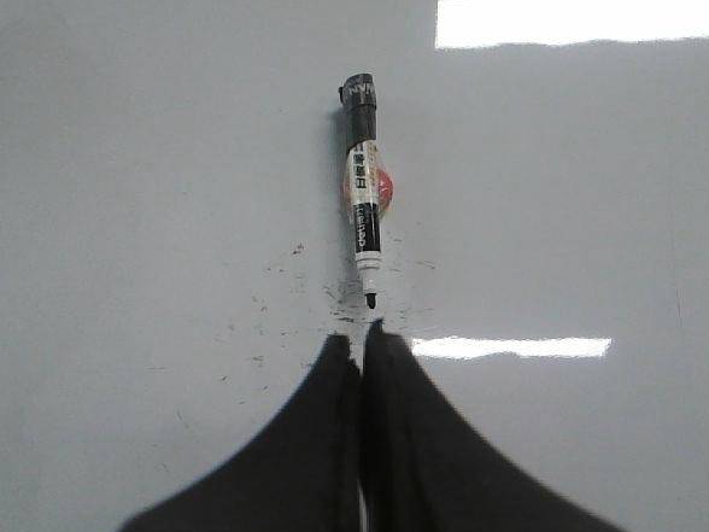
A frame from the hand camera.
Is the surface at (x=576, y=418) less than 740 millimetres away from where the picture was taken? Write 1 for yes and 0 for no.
1

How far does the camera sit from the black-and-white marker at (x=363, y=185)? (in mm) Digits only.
328

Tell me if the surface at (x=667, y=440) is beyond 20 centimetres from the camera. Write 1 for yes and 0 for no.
1

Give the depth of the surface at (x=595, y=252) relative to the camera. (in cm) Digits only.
34.6

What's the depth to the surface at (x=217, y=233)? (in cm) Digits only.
35.4

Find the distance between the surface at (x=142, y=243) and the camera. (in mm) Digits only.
354

